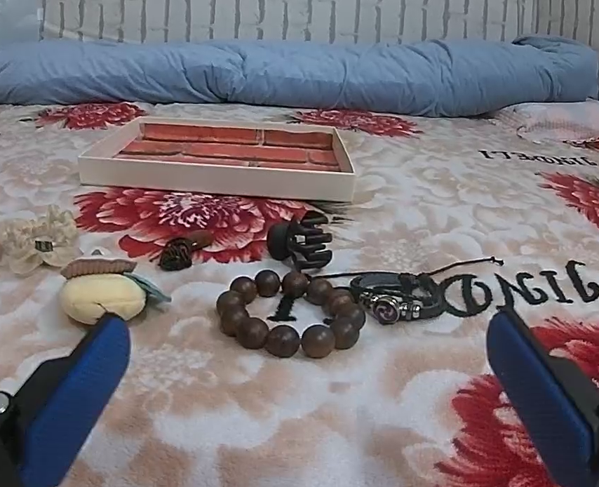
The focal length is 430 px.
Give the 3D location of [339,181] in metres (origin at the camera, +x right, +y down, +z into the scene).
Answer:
(0.044, -0.069, 0.476)

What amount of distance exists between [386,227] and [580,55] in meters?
0.978

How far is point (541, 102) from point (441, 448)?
1.062 meters

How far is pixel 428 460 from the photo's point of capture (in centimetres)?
17.6

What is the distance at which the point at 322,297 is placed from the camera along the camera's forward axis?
0.991ft

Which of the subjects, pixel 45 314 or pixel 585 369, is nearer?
pixel 585 369

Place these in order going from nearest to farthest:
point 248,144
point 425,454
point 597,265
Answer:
point 425,454
point 597,265
point 248,144

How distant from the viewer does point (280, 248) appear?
0.359m

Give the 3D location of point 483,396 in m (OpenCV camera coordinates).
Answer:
(0.100, 0.087, 0.213)

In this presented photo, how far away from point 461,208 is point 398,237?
115mm

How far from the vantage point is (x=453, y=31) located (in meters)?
1.332

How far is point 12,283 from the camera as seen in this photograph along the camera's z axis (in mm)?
284

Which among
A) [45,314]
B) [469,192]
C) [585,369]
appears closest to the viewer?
[585,369]

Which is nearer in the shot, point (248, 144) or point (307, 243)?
point (307, 243)

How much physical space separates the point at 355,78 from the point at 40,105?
80.4 cm

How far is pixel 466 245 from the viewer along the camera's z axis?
38.9 centimetres

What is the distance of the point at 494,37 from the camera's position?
4.408 feet

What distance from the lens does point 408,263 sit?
36.8 cm

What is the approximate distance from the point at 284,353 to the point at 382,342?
6.4 centimetres

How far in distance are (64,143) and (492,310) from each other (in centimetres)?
65.4

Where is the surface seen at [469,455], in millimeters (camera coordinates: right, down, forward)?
(79, 103, 177)

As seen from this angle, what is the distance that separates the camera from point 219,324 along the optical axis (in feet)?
0.911

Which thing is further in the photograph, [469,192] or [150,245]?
[469,192]
